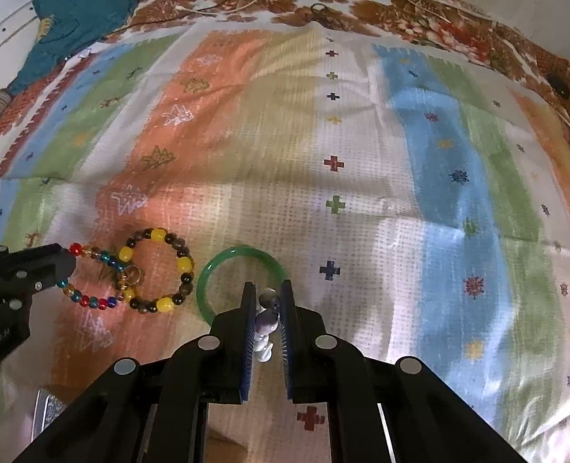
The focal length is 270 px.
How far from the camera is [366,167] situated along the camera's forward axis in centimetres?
26.1

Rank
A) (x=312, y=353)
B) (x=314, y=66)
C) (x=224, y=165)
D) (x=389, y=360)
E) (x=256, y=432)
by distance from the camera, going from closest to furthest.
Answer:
(x=312, y=353), (x=256, y=432), (x=389, y=360), (x=224, y=165), (x=314, y=66)

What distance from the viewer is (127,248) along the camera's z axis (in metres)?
0.218

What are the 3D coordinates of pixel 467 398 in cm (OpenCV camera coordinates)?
(15.8, 14.3, 16.0)

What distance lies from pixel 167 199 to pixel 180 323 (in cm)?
10.9

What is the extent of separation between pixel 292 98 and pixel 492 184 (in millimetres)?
273

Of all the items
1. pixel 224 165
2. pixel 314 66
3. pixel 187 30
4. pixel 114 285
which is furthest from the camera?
pixel 187 30

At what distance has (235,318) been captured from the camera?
0.093 metres

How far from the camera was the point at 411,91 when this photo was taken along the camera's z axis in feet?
1.076

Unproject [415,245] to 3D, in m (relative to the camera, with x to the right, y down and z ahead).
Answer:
(0.113, 0.013, 0.217)

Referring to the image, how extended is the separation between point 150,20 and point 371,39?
549 millimetres

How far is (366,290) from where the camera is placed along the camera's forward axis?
8.02 inches

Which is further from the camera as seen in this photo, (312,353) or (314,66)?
(314,66)

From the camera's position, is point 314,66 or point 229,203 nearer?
point 229,203

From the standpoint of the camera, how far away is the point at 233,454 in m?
0.145

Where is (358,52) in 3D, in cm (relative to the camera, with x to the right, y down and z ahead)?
(12.8, -30.1, 37.6)

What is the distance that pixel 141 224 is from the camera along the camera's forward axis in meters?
0.230

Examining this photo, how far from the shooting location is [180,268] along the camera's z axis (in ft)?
0.697

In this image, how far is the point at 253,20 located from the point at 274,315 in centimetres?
58.1

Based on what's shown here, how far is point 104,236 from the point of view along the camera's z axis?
0.224 meters

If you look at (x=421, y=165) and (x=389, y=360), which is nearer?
(x=389, y=360)

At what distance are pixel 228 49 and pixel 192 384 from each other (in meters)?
0.466

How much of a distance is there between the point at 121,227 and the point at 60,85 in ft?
1.576
